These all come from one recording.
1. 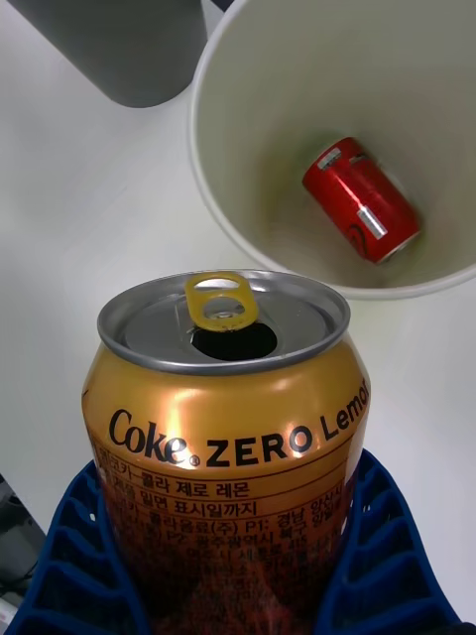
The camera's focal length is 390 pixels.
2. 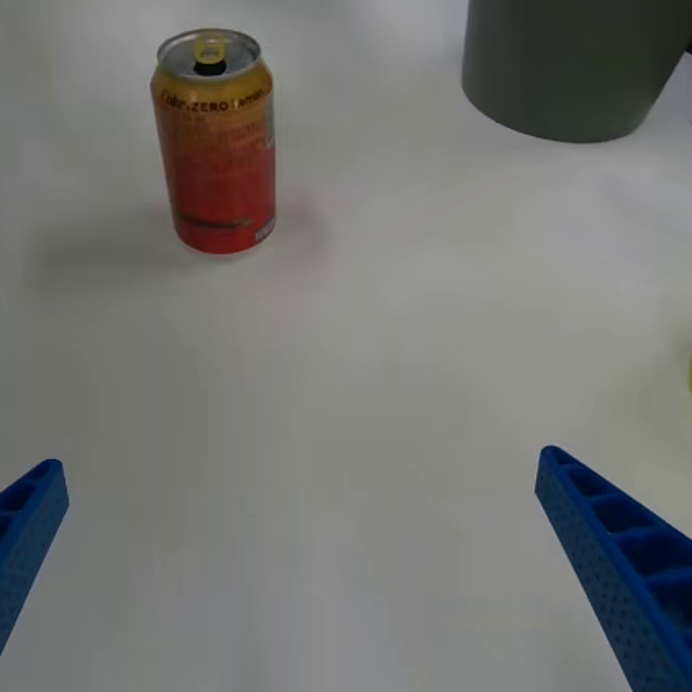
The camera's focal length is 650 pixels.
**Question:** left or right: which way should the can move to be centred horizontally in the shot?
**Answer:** right

